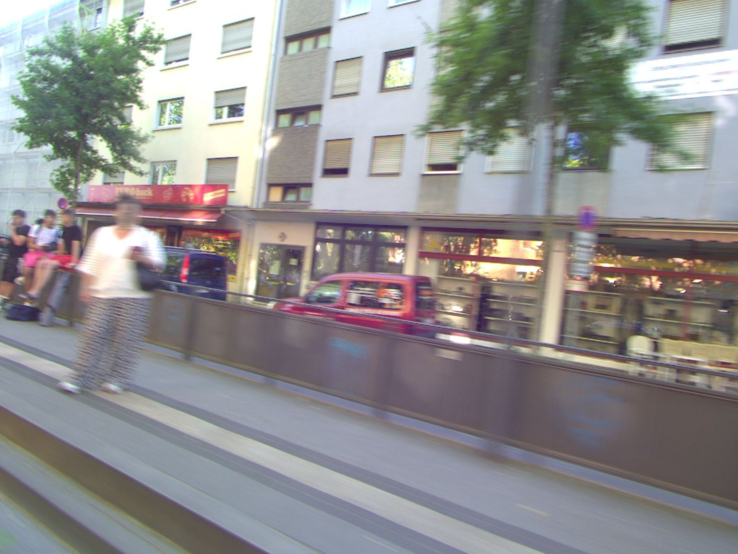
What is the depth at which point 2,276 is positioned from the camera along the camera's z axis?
7866mm

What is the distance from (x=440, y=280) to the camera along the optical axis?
14624mm

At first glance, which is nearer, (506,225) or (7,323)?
(7,323)

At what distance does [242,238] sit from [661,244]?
46.0ft

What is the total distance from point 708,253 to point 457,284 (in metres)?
6.61

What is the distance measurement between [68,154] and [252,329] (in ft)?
56.3

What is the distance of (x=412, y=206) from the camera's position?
47.8 feet

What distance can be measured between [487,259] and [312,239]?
6363 millimetres

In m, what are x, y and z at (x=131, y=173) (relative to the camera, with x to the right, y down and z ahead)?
(-10.01, -4.18, 18.96)

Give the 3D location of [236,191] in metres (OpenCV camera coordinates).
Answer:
(-5.41, -3.33, 18.50)

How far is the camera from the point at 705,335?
11251 mm

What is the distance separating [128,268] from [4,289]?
602 centimetres

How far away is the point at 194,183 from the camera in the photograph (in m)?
19.8

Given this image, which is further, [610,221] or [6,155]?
[6,155]

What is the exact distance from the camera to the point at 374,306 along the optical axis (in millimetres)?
9286

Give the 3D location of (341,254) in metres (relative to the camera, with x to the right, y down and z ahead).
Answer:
(-0.97, -0.75, 15.80)

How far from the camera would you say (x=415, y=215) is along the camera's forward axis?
502 inches

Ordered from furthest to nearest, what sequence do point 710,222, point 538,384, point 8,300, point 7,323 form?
point 710,222, point 8,300, point 7,323, point 538,384

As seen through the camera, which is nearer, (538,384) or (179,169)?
(538,384)

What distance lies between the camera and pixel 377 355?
4469 mm

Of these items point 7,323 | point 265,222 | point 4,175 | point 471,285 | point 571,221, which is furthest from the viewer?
point 4,175

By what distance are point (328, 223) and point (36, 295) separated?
399 inches

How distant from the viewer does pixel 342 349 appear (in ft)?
15.2
